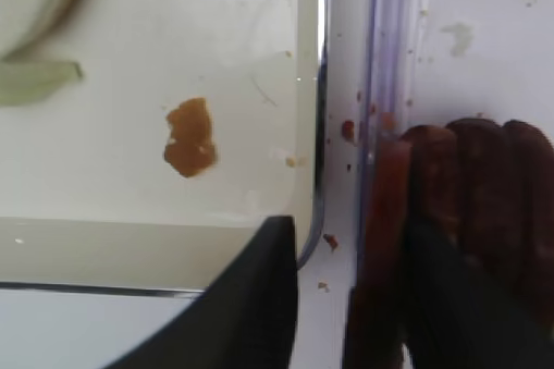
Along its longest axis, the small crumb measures 2.5 cm.
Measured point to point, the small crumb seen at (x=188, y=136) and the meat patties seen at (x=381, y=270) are 8.7 cm apart.
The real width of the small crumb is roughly 1.4 cm.
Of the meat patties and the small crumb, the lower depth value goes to the meat patties.
